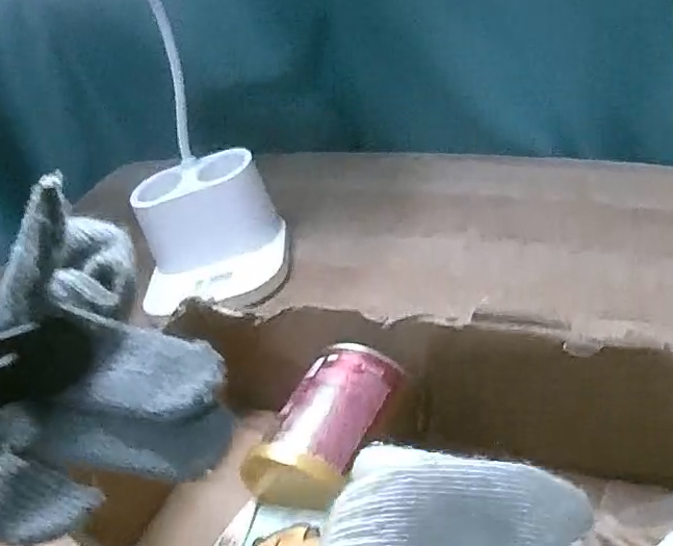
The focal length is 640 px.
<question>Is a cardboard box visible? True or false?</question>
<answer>true</answer>
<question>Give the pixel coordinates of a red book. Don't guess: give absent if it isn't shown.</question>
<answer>absent</answer>
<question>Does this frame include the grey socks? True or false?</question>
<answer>true</answer>
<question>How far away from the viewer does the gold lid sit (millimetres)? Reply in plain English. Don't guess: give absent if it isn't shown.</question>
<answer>Its depth is about 216 millimeters.</answer>
